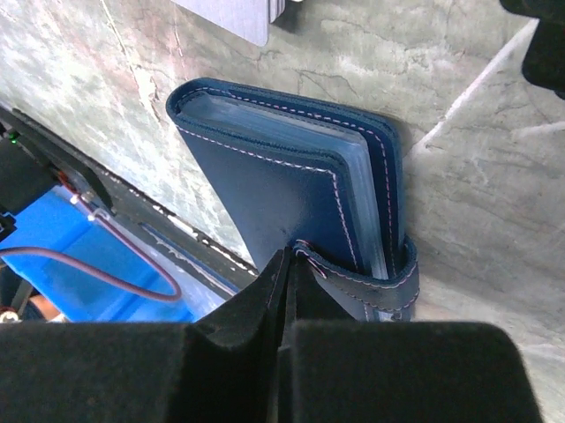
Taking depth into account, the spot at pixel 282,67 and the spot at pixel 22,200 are 38.2 cm apart.
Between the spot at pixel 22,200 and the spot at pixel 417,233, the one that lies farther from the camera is the spot at pixel 22,200.
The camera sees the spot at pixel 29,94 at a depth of 27.3 cm.
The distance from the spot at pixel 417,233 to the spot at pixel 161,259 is 35.9 cm.
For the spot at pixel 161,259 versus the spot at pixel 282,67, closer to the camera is the spot at pixel 282,67.
